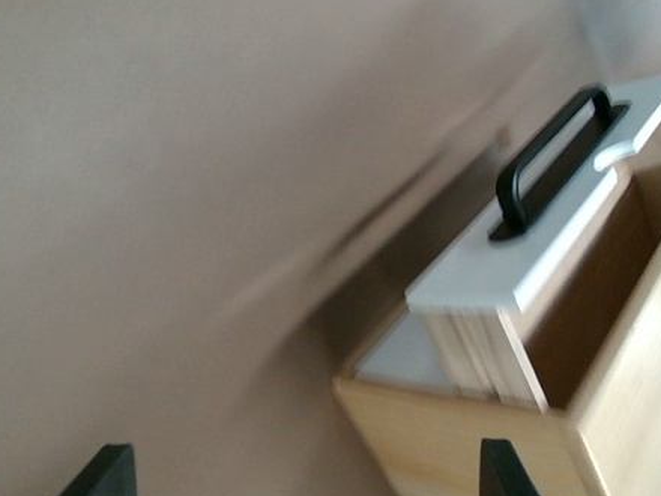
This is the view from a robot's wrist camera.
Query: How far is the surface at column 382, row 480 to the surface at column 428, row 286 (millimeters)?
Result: The distance of the surface at column 382, row 480 from the surface at column 428, row 286 is about 224mm.
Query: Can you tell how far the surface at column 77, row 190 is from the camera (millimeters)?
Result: The distance from the camera to the surface at column 77, row 190 is 344mm.
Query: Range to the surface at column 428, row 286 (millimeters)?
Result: Seen from the camera, the surface at column 428, row 286 lies at a depth of 354mm.
